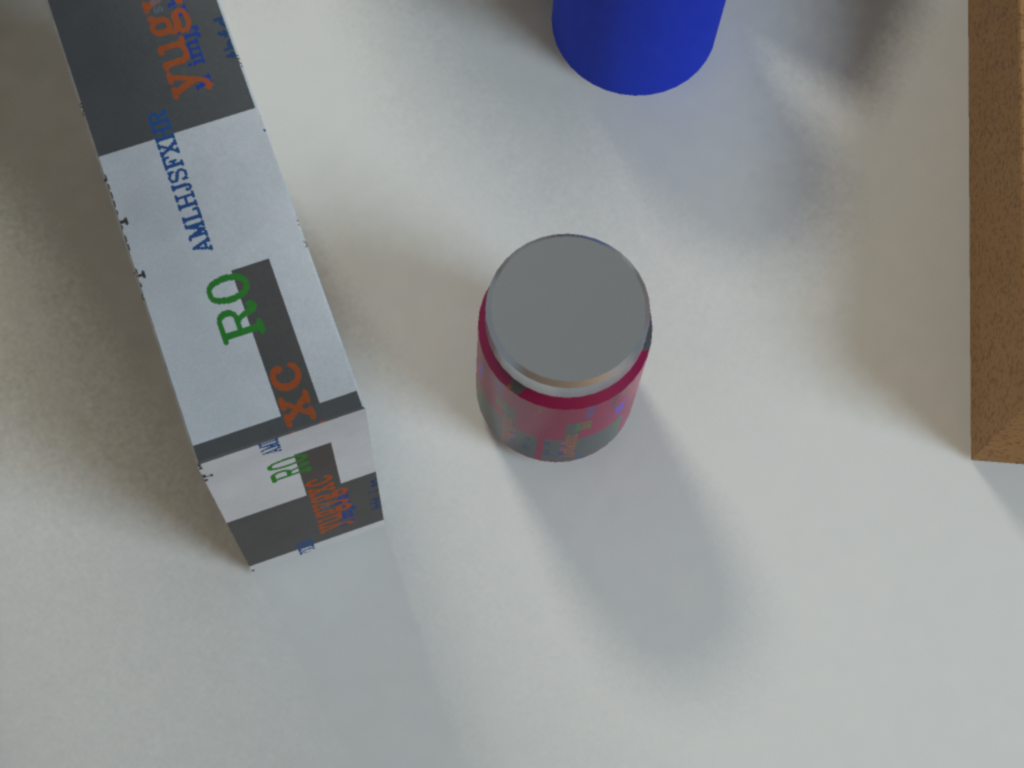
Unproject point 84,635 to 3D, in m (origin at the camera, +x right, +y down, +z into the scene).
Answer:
(-0.171, 0.101, 0.709)

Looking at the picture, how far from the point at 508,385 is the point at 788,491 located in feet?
0.472

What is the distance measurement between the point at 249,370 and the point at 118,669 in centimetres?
18.9

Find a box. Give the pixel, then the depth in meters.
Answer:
(223, 273), 0.585 meters

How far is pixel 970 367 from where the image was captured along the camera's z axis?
0.754 meters

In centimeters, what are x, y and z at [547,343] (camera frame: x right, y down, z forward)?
(1.3, -1.5, 64.9)

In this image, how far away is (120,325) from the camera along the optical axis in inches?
29.52

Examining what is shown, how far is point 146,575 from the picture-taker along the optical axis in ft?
2.352

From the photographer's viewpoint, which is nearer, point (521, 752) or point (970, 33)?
point (521, 752)

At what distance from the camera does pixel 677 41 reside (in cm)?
74.9

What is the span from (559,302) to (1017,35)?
0.754 ft

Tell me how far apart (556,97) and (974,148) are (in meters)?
0.185

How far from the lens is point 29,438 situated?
73.3 centimetres

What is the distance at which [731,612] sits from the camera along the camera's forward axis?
0.719 m

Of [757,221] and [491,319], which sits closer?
[491,319]

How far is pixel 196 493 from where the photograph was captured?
72.8cm

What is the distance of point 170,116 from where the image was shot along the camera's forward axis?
0.603 m

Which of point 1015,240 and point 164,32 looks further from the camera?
point 1015,240
